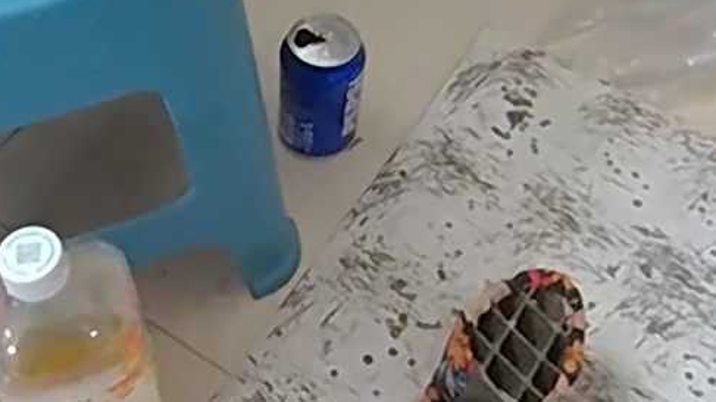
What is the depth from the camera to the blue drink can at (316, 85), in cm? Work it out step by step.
Edges: (322, 13), (320, 158)
Real size parallel to the image plane ≈ 11.4 cm
Size in the image = √((322 − 320)² + (158 − 13)²) = 145 px
Focal length ≈ 850 px
Depth = focal length × real size / size in the image = 850 × 11.4 / 145 = 66.8 cm
